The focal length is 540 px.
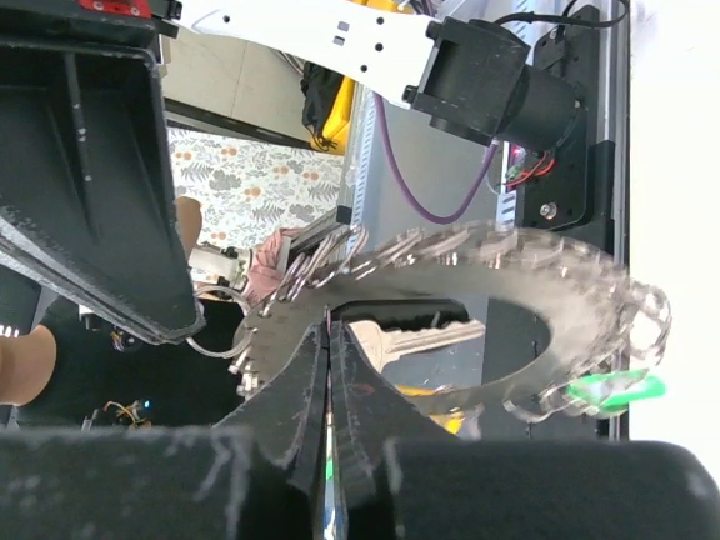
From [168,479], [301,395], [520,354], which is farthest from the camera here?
[520,354]

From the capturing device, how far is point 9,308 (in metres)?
3.915

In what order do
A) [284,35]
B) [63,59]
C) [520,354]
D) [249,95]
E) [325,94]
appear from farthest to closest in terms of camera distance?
[249,95] > [325,94] > [520,354] > [284,35] > [63,59]

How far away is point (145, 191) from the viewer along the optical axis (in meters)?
0.154

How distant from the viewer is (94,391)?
105.3 cm

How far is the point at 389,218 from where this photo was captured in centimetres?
75.4

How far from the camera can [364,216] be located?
2.766ft

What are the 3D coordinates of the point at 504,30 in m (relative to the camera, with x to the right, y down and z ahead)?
(0.111, -0.185, 0.420)

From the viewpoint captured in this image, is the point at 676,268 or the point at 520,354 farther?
the point at 520,354

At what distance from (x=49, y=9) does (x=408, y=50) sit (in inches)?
12.92

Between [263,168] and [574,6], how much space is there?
88.16 inches

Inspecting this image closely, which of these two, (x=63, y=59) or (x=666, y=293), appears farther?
(x=666, y=293)

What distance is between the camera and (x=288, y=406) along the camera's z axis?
0.284 ft

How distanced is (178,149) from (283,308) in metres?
2.614

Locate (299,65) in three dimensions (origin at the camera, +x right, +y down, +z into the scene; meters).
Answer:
(-0.313, -1.048, 2.745)

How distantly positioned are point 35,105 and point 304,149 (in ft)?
8.751

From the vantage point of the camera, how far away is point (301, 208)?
8.535ft

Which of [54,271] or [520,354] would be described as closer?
[54,271]

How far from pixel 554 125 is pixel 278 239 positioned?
0.735 metres

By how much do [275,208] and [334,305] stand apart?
2.464 meters

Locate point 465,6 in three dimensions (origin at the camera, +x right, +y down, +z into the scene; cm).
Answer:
(13.5, -33.8, 69.6)

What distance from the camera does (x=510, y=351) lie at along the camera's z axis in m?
0.470

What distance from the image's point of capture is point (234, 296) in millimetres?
1147
